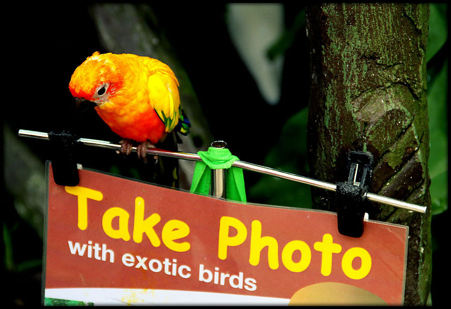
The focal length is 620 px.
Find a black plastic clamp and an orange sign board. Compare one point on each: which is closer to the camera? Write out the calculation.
Black plastic clamp: at (354, 194), depth: about 74.4 cm
Orange sign board: at (209, 249), depth: about 81.9 cm
Depths: 74.4 < 81.9
Closer: black plastic clamp
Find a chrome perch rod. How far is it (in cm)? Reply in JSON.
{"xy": [241, 165], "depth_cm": 80.6}
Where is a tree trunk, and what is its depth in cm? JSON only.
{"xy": [373, 113], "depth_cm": 82.9}
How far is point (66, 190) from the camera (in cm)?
88.4
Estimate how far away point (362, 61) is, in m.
0.826
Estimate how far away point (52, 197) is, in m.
0.891
